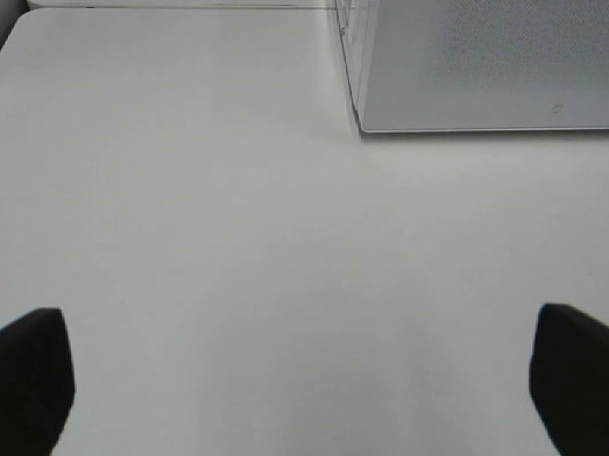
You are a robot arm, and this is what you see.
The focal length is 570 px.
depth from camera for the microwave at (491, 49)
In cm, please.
Its depth is about 44.6 cm.

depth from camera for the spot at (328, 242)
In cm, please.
Its depth is about 43.9 cm.

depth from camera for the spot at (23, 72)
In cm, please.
Its depth is about 57.4 cm.

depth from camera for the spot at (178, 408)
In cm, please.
Its depth is about 35.4 cm.

